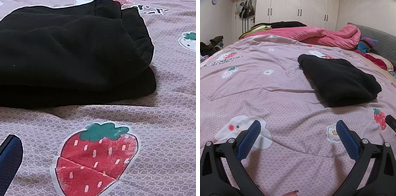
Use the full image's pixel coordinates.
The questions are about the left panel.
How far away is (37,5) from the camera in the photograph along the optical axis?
1.726 ft

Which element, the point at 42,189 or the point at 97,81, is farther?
the point at 97,81

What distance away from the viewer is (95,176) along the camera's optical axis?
14.0 cm

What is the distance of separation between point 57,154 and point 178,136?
9.2 cm

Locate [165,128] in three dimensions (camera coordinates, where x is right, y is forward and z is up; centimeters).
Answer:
(5.3, 16.8, -2.5)

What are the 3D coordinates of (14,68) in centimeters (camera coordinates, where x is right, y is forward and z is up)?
(-7.6, 18.6, 2.5)

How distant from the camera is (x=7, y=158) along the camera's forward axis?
0.097 m

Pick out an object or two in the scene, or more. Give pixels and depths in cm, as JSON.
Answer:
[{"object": "black garment", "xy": [59, 60], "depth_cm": 19.8}]

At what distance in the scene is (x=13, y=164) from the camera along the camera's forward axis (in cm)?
10.4

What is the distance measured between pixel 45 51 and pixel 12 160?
126 mm

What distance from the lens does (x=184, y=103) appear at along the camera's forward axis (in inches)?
7.38

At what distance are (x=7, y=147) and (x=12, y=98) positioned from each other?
110 mm

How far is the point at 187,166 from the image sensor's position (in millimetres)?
134

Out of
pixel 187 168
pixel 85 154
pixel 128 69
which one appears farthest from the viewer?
pixel 128 69

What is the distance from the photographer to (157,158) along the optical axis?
0.144 m

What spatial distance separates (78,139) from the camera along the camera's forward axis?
6.63 inches

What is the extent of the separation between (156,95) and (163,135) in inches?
2.09

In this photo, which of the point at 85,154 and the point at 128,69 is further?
the point at 128,69
